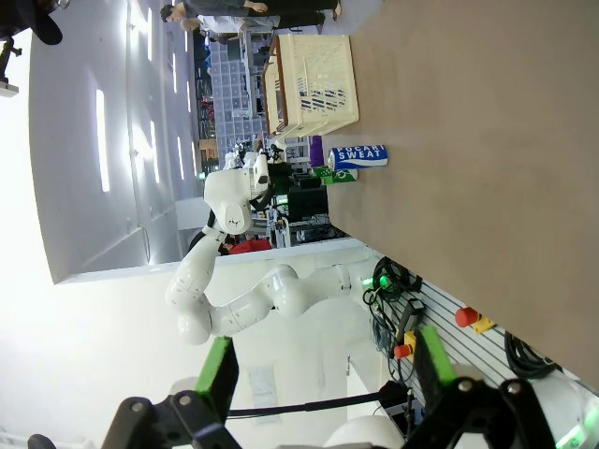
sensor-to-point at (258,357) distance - 7.2 feet
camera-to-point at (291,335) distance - 7.2 feet
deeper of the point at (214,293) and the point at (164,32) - the point at (164,32)
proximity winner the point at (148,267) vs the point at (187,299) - the point at (187,299)
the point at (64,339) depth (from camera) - 6.1 feet
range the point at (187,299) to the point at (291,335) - 4.4 feet
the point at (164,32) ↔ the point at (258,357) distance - 18.7 feet
